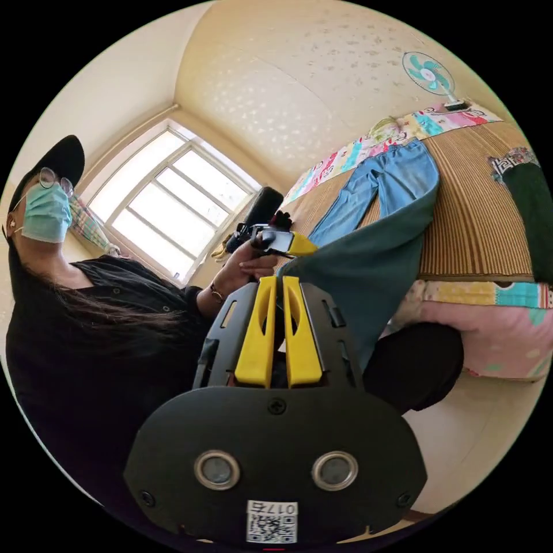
Given 0.8 m, is pixel (x=404, y=201) nearer the camera than that? Reply YES or NO.
Answer:
YES.
Estimate the extra distance from the camera to pixel (x=178, y=220) compared with pixel (x=391, y=186). No need to be exact.
Answer:
Approximately 1.4 m.
Please determine how far apart pixel (x=404, y=201) and pixel (x=335, y=220) are. No need to be exact.
Answer:
Approximately 0.3 m.
Is pixel (x=335, y=220) nearer to the camera than pixel (x=184, y=239), or the other way round?
Answer:
Pixel (x=335, y=220).
How far off is pixel (x=184, y=239) from pixel (x=178, y=220)? No need to be exact.
Answer:
Approximately 0.3 m.
